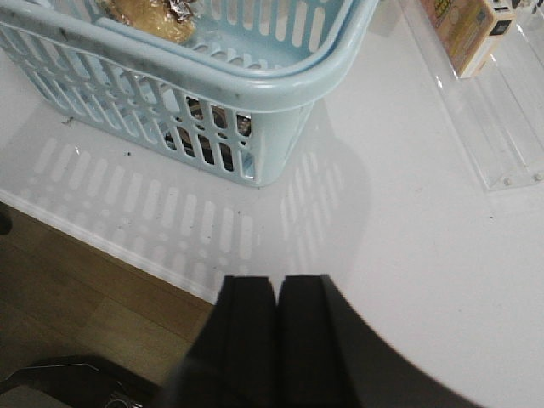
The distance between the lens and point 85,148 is 41.8 centimeters.
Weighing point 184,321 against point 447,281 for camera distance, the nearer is point 447,281.
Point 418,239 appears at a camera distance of 38.9 centimeters.
